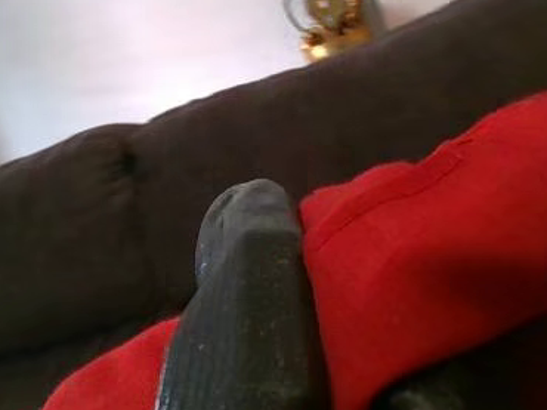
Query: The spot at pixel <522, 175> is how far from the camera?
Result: approx. 5.8 cm
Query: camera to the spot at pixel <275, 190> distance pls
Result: approx. 8.9 cm
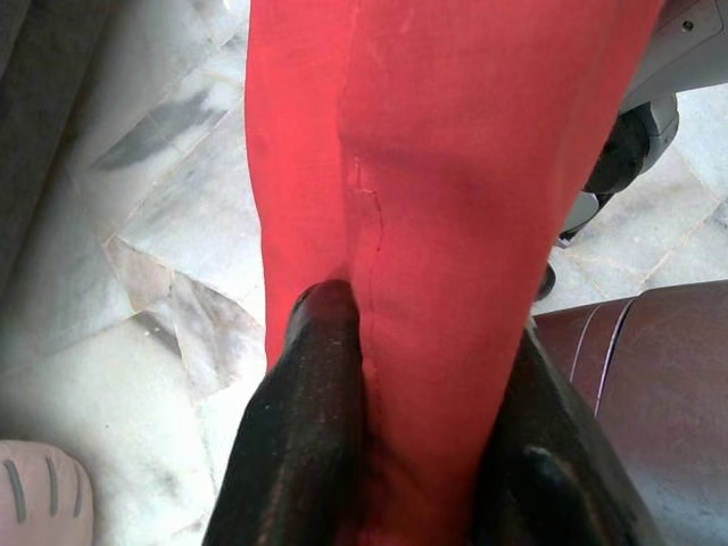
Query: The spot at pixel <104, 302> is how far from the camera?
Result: approx. 68.2 cm
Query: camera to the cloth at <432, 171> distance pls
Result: approx. 5.4 cm
